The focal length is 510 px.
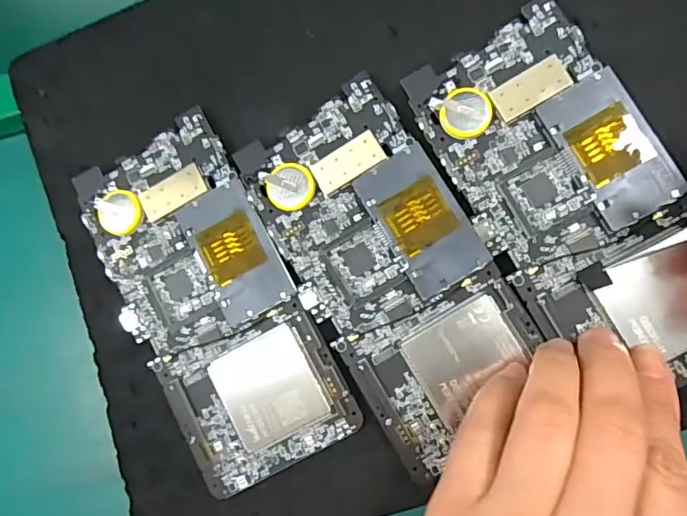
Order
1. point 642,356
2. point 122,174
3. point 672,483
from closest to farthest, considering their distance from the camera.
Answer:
point 672,483
point 642,356
point 122,174

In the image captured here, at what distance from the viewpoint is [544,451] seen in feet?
0.49

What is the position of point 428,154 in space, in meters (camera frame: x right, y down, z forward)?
(0.035, -0.042, 0.209)

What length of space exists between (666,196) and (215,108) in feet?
0.62

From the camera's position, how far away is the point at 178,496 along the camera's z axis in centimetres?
22.3

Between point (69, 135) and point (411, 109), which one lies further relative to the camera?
point (69, 135)

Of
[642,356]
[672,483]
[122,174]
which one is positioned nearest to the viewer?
[672,483]

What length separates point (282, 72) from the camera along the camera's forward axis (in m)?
0.23

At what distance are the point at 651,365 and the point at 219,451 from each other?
0.17 meters

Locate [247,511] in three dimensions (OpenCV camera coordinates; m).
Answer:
(-0.041, 0.109, 0.217)

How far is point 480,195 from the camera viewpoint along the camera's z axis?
0.674 ft

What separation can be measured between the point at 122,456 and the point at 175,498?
0.103ft

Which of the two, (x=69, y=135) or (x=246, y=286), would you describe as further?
(x=69, y=135)

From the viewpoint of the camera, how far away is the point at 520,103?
202 millimetres

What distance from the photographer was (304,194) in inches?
8.46

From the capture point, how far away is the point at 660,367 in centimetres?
18.1

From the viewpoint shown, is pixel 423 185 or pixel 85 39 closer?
pixel 423 185

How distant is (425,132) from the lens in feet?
0.69

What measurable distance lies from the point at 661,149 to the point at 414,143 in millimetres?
93

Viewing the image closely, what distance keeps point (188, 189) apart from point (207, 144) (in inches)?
0.88

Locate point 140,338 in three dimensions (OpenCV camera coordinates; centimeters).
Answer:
(-8.9, 3.6, 22.4)

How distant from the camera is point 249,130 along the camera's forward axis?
226 millimetres

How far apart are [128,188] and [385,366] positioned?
13.8 centimetres
